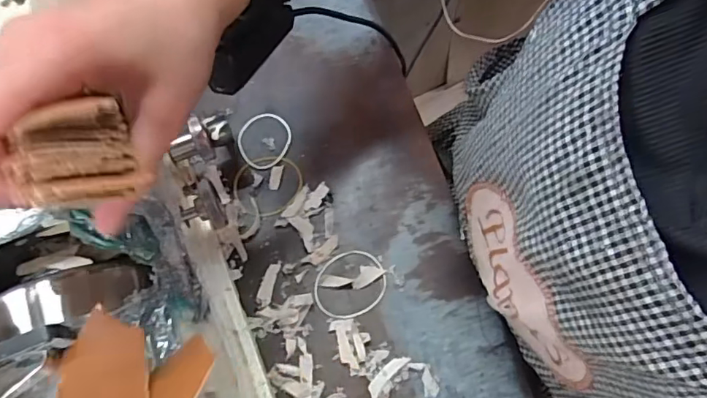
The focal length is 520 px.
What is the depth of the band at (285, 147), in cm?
44.0
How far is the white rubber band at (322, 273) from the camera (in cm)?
38.6
